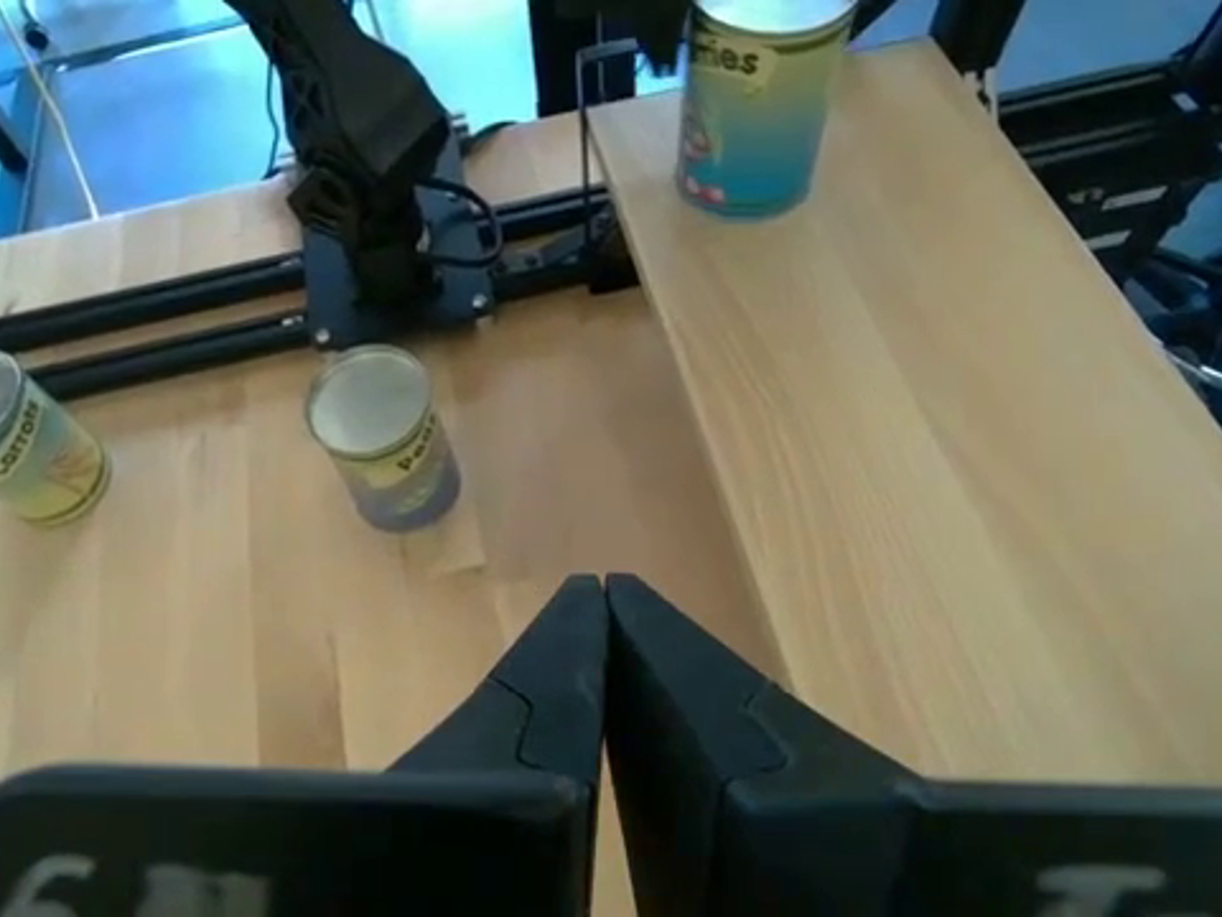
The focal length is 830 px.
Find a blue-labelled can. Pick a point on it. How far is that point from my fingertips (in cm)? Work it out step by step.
Where the fingertips would meet: at (598, 612), depth ~ 11.0 cm
Blue-labelled can: at (765, 42), depth ~ 32.2 cm
Ahead = object depth - fingertip depth = 32.2 - 11.0 = 21.2 cm
Right of the fingertips ~ 8.6 cm
Down from the fingertips ~ -18.6 cm
Straight-line distance = sqrt(ahead**2 + right**2 + down**2) = sqrt(21.2**2 + 8.6**2 + (-18.6)**2) = 29.5 cm
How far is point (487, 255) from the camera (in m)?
0.558
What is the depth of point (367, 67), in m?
0.434
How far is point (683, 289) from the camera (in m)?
0.383
